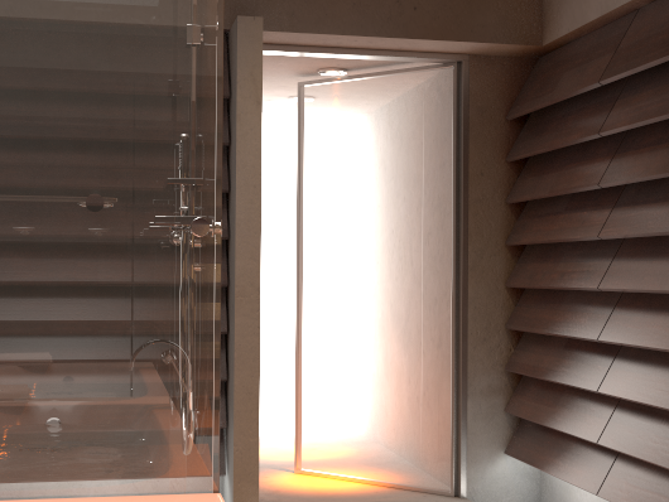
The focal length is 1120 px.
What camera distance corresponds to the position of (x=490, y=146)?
5.06 metres

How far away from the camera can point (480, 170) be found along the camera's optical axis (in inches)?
199

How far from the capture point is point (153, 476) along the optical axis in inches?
100

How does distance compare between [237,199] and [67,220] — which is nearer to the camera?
[67,220]

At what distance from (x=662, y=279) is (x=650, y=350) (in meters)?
0.34

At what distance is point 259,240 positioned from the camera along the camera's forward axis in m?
4.34

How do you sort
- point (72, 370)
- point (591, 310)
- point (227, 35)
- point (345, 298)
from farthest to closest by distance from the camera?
point (345, 298) > point (227, 35) > point (591, 310) > point (72, 370)

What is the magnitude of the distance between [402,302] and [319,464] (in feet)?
3.11

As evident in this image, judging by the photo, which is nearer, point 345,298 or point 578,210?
point 578,210

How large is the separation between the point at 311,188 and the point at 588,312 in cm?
178

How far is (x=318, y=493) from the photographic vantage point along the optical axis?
5.10 meters

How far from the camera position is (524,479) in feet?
16.6

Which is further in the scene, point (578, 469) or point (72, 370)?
point (578, 469)

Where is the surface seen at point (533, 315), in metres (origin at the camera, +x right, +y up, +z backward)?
(0.86, -0.28, -4.80)

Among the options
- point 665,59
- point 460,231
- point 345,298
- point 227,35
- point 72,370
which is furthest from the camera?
point 345,298

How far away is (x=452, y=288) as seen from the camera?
16.6ft

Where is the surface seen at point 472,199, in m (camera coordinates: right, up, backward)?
(0.62, 0.23, -5.04)

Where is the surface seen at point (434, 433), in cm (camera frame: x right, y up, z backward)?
(46, -83, -511)

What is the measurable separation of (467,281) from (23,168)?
9.37 feet

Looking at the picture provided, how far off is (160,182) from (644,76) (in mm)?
2128

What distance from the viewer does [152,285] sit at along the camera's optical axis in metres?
2.55

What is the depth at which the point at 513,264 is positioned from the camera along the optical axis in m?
5.08

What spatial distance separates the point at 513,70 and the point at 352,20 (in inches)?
33.6
